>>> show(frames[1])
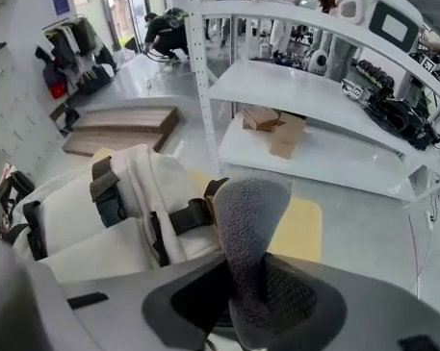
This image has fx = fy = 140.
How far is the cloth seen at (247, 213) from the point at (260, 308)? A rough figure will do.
Roughly 8cm
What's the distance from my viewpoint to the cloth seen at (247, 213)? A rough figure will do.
Roughly 10cm
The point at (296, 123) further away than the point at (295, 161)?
No
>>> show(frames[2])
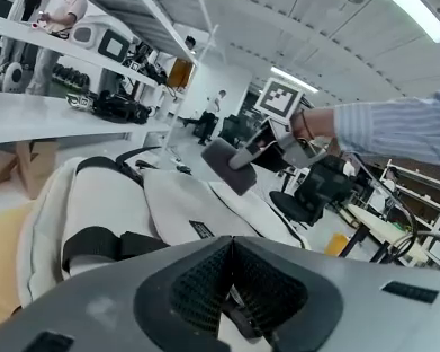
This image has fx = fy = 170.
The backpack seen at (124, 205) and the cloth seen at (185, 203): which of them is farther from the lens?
The cloth
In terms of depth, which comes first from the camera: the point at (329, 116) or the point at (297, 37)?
The point at (329, 116)
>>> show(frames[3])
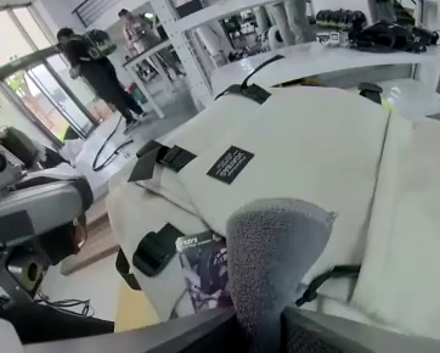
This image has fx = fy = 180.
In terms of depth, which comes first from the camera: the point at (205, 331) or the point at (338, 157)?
The point at (205, 331)
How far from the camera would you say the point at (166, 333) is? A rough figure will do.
Roughly 6cm
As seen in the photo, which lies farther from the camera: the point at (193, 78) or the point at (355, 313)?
The point at (193, 78)
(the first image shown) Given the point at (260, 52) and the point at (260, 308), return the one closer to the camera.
The point at (260, 308)
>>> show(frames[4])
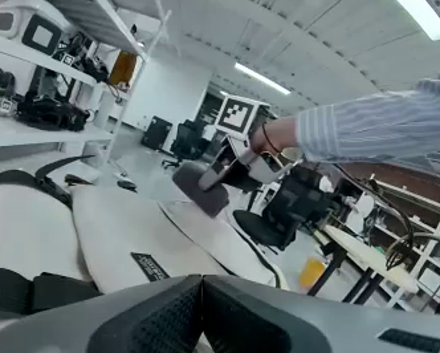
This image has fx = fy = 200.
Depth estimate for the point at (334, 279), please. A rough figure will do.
Roughly 254cm
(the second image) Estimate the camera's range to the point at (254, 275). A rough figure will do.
Roughly 9cm
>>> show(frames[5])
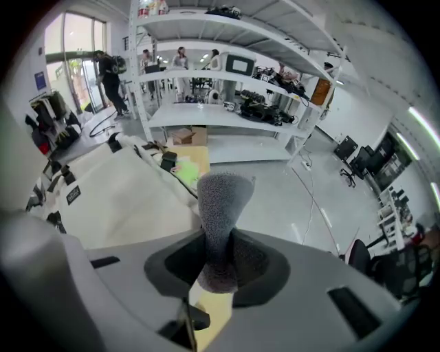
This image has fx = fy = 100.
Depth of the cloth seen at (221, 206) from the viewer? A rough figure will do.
Roughly 10cm
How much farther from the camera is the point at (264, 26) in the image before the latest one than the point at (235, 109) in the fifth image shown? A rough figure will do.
152cm
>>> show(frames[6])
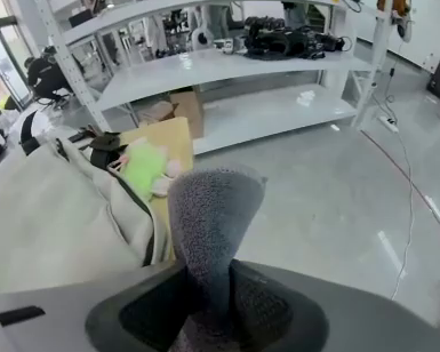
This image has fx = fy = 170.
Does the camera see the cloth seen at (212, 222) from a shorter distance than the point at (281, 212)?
Yes
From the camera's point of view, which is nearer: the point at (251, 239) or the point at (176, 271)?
The point at (176, 271)
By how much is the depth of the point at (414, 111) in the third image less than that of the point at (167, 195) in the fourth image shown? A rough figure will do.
194cm
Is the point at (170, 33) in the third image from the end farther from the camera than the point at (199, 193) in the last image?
Yes
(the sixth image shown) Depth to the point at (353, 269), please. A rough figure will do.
Roughly 73cm
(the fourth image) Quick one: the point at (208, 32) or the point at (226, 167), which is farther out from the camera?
The point at (208, 32)
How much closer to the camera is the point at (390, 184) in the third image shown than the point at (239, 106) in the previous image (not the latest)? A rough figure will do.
91cm
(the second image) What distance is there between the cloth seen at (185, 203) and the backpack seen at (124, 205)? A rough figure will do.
Roughly 10cm
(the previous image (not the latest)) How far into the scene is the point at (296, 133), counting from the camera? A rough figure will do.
Roughly 112cm
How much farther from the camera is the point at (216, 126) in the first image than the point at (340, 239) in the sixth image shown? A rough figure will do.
65cm
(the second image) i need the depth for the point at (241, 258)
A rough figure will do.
Roughly 10cm
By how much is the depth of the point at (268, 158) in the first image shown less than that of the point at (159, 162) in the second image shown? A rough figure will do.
117cm
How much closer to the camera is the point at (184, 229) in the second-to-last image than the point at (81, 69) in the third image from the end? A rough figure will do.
88cm
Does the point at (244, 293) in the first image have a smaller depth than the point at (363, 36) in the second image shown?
Yes
